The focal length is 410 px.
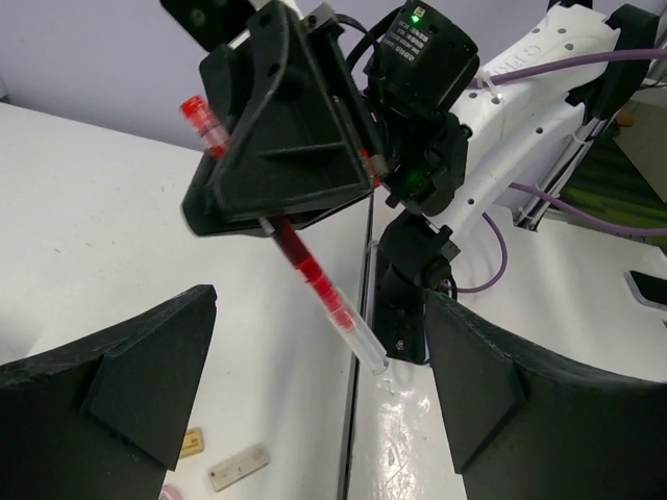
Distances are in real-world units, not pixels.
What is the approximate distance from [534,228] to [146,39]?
2.469ft

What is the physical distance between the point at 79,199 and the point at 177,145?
23.8 cm

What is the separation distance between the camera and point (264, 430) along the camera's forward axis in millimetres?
421

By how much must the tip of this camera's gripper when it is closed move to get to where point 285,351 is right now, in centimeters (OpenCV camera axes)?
(-5.2, 10.1, 34.1)

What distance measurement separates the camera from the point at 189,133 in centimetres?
75.9

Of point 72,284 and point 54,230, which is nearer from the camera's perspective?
point 72,284

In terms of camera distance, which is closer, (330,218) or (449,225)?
(449,225)

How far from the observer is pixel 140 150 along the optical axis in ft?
2.309

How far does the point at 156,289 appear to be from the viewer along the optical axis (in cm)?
51.4

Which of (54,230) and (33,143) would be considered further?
(33,143)

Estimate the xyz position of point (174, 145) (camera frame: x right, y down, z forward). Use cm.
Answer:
(-30.4, -20.8, 78.0)

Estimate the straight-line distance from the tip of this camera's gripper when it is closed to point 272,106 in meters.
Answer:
0.087

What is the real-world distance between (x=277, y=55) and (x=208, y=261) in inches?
16.52

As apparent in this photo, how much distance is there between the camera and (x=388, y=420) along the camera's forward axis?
1.476ft

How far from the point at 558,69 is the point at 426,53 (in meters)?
0.169

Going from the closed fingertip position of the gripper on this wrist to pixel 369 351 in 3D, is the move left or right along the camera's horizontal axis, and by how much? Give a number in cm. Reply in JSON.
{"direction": "right", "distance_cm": 2.2}

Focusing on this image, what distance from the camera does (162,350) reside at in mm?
106

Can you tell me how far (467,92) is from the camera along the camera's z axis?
0.346m

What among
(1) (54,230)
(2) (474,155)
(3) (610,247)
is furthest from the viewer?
(3) (610,247)

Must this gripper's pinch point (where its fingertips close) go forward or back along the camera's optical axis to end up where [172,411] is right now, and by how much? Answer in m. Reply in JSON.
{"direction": "back", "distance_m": 0.036}

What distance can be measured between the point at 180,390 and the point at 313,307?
1.405 ft

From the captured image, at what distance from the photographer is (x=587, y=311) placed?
0.645m

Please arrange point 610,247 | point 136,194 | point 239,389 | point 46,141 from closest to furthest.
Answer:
point 239,389
point 136,194
point 46,141
point 610,247

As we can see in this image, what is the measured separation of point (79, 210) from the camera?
57.7cm

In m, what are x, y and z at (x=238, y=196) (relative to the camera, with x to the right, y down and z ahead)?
(-0.033, -0.020, 0.142)

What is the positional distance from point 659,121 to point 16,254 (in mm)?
3796

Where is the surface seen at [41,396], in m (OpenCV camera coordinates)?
(-0.045, 0.022, 0.062)
